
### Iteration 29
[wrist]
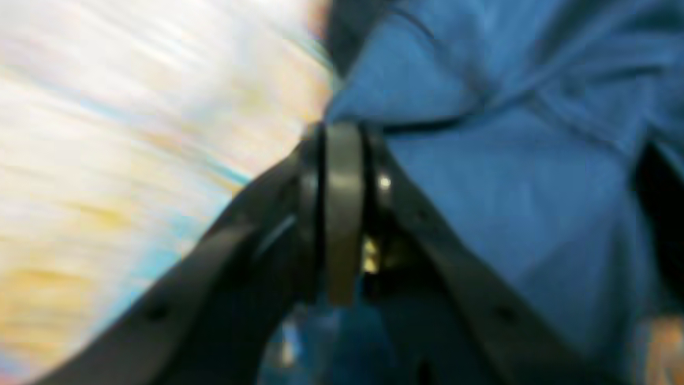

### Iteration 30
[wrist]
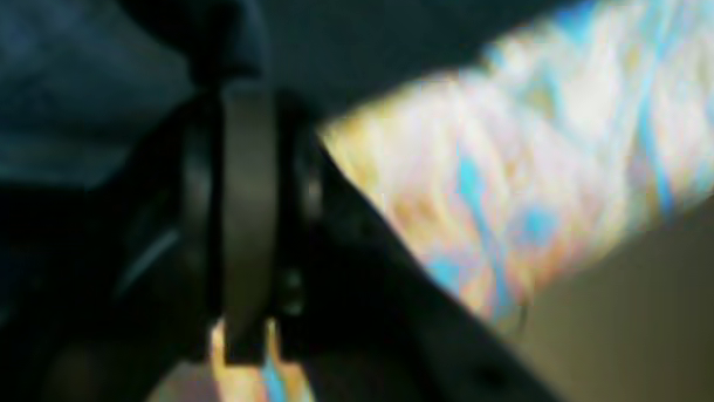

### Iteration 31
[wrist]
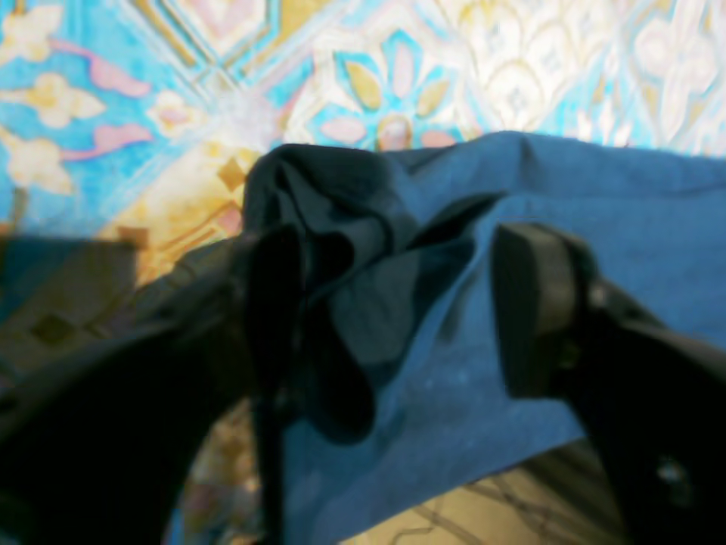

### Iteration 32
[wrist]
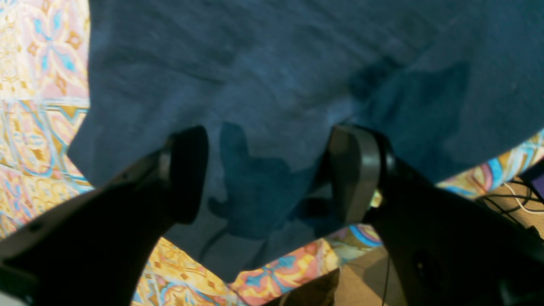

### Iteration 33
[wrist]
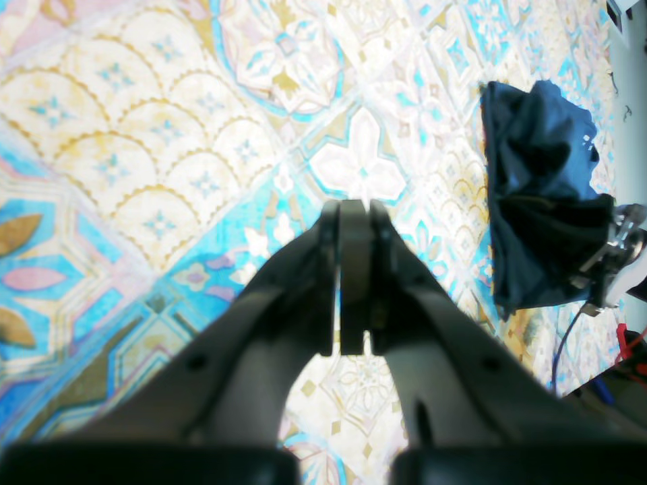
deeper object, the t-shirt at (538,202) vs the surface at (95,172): The t-shirt at (538,202).
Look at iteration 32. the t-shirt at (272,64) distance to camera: 129 millimeters.
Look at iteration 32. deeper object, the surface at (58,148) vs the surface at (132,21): The surface at (58,148).
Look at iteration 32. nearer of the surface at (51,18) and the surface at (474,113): The surface at (474,113).
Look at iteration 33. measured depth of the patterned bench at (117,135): 161 millimeters.
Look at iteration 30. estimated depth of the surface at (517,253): 220 millimeters.
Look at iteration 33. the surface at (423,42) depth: 297 millimeters.
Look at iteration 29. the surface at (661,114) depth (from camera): 226 millimeters.
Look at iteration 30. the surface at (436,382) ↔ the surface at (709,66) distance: 253 millimeters.
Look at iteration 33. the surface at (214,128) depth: 186 millimeters.
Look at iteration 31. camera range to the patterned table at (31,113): 118 millimeters.
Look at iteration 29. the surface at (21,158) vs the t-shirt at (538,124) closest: The surface at (21,158).
